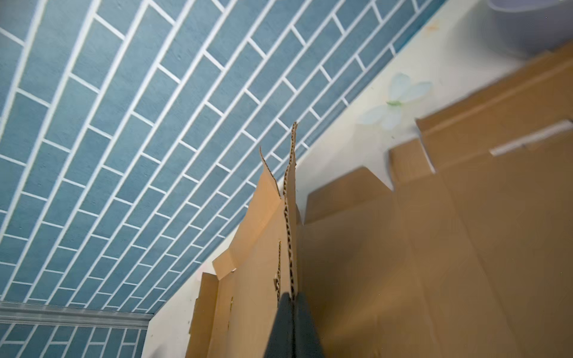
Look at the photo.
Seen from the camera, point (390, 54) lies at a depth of 41.3 centimeters.
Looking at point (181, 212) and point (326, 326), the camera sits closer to point (326, 326).
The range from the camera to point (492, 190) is 20.1 centimeters.
